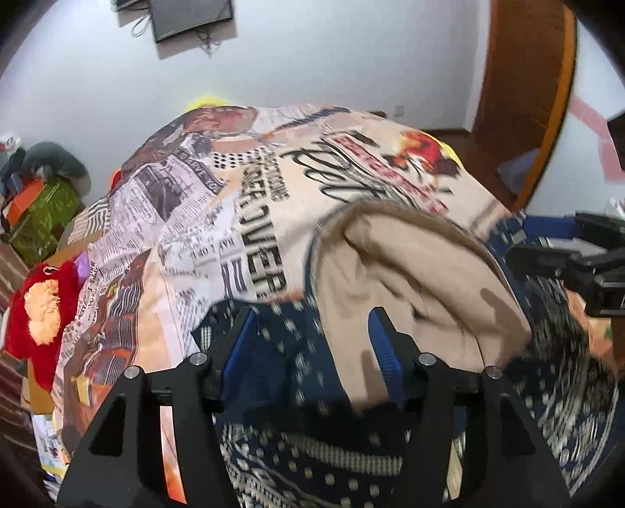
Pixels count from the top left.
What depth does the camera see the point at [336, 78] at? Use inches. The point at [336, 78] has a depth from the camera of 46.1 inches.
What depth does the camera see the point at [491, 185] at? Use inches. The point at [491, 185] has a depth from the camera of 50.1 inches.
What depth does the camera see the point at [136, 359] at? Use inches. The point at [136, 359] has a depth from the camera of 8.8 inches.
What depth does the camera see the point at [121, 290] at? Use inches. The point at [121, 290] has a depth from the camera of 10.8 inches.
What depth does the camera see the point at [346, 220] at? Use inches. The point at [346, 220] has a depth from the camera of 8.6 inches.
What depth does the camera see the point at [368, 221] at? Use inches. The point at [368, 221] has a depth from the camera of 8.5 inches.
